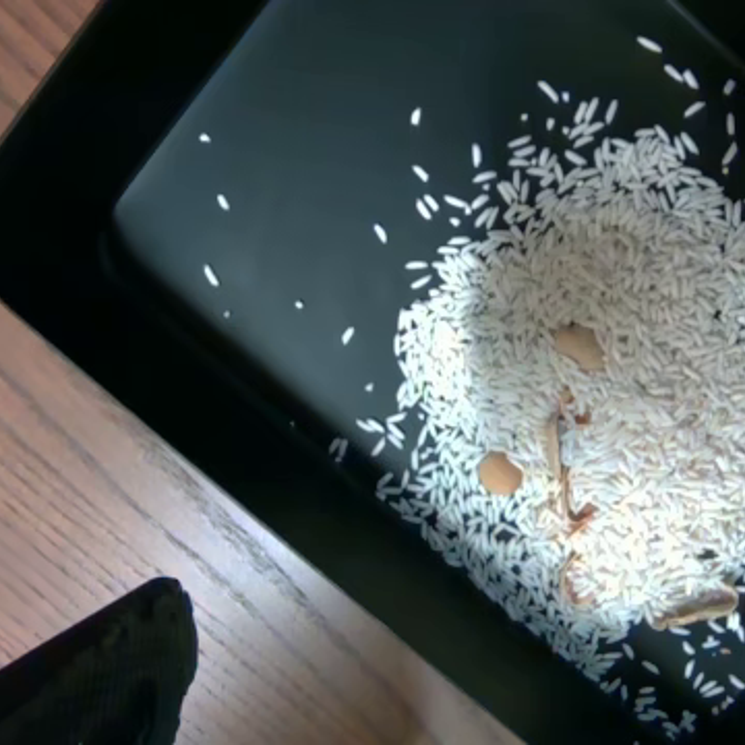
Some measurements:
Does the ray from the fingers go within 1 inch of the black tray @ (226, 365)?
No
